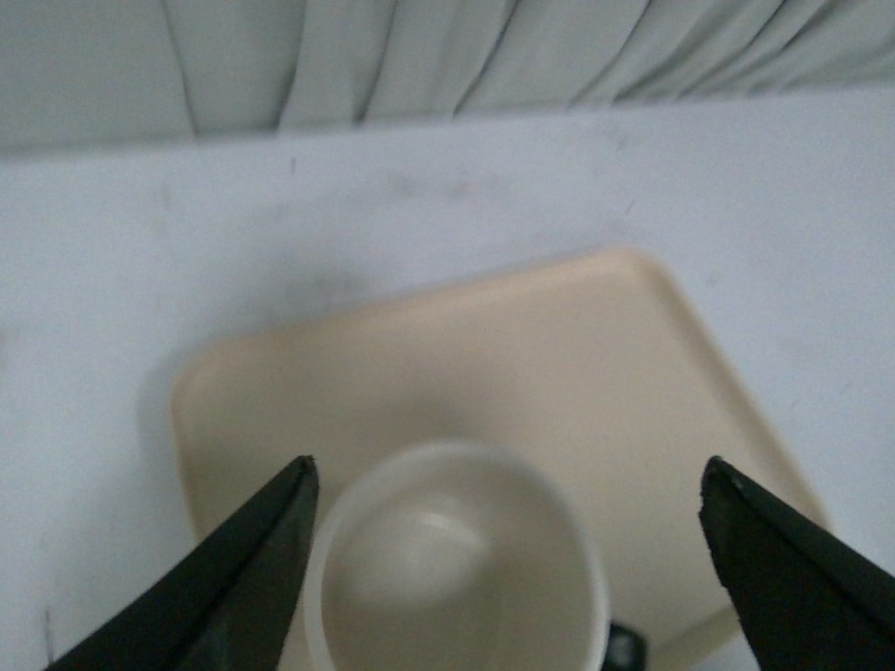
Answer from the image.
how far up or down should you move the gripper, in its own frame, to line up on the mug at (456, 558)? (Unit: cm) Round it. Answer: 14 down
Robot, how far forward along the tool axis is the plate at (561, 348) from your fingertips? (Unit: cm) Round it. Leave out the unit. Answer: 20
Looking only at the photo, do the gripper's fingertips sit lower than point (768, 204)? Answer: yes
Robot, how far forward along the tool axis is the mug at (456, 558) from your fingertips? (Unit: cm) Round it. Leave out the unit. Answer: 9
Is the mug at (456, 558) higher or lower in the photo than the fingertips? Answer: lower
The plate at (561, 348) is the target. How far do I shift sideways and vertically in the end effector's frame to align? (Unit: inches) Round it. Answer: 2 to the right, then 4 down
